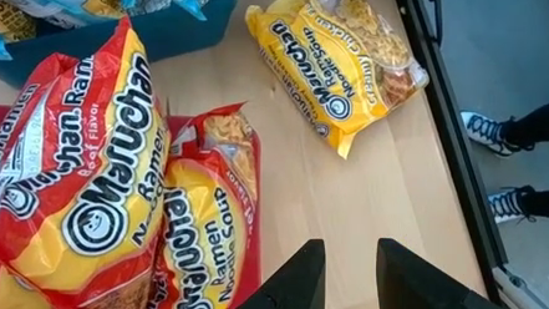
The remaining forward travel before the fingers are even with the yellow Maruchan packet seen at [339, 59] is 25 cm.
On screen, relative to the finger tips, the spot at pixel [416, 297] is lower.
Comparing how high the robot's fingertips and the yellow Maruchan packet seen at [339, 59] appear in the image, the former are lower.
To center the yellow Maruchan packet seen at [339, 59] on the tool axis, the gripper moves 1 cm to the right and 4 cm up.
